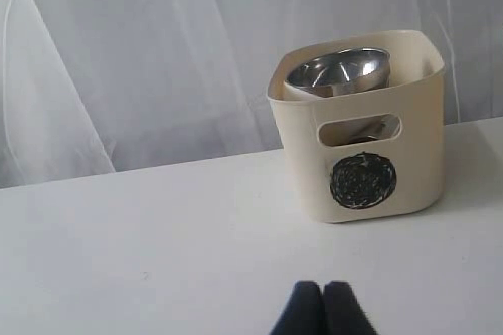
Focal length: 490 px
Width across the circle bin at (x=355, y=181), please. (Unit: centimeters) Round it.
15 cm
